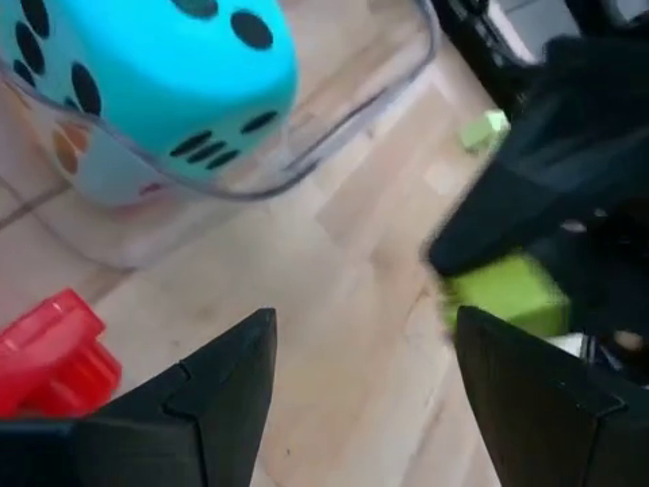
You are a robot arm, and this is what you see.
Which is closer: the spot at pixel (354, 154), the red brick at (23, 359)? the red brick at (23, 359)
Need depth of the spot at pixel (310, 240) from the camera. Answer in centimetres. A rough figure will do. 25 cm
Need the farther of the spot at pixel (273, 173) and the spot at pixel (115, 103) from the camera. the spot at pixel (273, 173)
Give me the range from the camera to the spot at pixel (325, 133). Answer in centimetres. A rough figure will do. 29 cm
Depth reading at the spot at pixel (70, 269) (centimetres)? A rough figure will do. 17 cm
